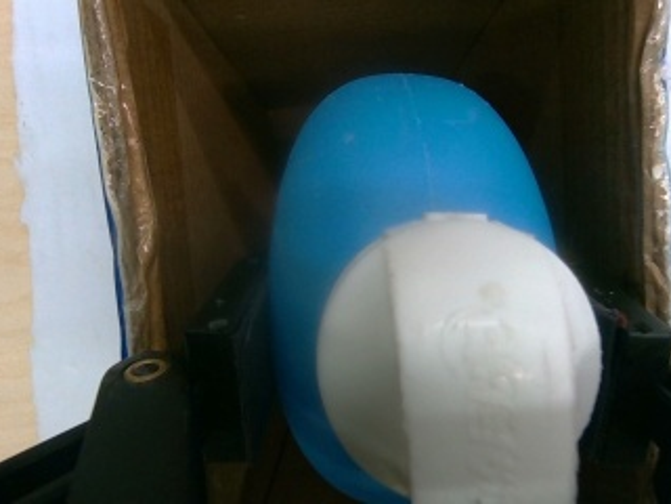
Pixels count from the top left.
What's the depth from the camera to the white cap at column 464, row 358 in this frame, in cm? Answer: 5.1
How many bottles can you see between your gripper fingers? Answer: Just one
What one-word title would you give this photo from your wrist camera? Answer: Bottle
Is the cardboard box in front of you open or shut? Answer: Open
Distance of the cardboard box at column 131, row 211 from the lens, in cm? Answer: 8.4
